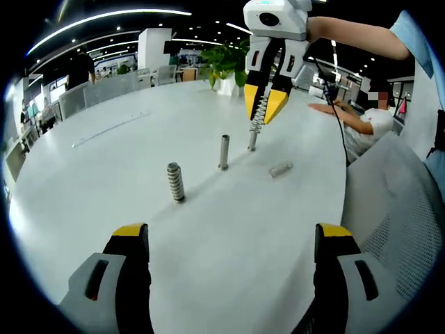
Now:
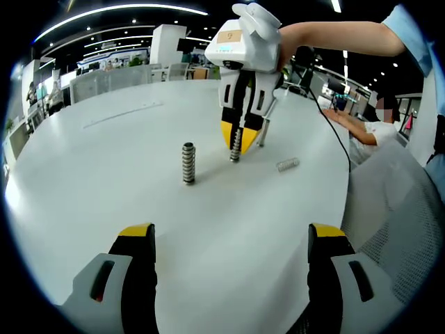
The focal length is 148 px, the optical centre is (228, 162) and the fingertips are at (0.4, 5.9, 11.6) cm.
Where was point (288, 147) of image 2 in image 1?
[281, 150]
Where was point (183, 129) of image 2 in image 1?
[173, 139]
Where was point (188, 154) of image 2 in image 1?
[174, 175]
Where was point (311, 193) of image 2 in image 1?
[307, 197]
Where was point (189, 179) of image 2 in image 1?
[179, 197]
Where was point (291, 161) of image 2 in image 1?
[285, 165]
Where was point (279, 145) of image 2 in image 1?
[271, 149]
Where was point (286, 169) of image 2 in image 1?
[280, 174]
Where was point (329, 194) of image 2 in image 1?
[327, 195]
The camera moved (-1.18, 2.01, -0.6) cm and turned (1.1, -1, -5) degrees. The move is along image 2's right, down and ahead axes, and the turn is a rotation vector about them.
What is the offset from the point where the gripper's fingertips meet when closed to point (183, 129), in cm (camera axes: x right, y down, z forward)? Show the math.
Match in image 1: (173, 139)
Lens distortion: small
Corrected for the turn = (173, 139) rotated by (-1.1, 1, 5) degrees = (178, 137)
Parallax in y = 137 − 129 = 8 px, too small to triangulate
Depth by eye ≈ 31.7 cm
Right of the camera ≈ -10.1 cm
Down from the camera ≈ -7.5 cm
From the fingertips = (right, down, depth) − fingertips = (-10.1, -7.5, 31.7) − (0.4, 5.9, 11.6) = (-10.5, -13.4, 20.1) cm
Would closing now pinch that exact spot? no
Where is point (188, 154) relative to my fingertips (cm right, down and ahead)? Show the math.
Match in image 1: (174, 175)
Lens distortion: small
Corrected for the turn = (174, 175) rotated by (-1.1, 1, 5) degrees = (176, 173)
Parallax in y = 173 − 154 = 19 px
Pixels from centre = 173 − 162 = 11 px
Depth = (focal length × move down − pixels from centre × move ahead) / parallax = (148 × 2.01 − 11 × (-0.6)) / 19 = (297.48 − (-6.6)) / 19 = 304.08 / 19 = 16.0 cm
Right of the camera = (x − centre x) × depth / focal length = (188 − 228) × 16.0 / 148 = -4.3 cm
Down from the camera = (y − centre y) × depth / focal length = (154 − 162) × 16.0 / 148 = -0.9 cm
From the fingertips = (right, down, depth) − fingertips = (-4.3, -0.9, 16.0) − (0.4, 5.9, 11.6) = (-4.7, -6.8, 4.4) cm
Would closing now pinch that exact spot? no
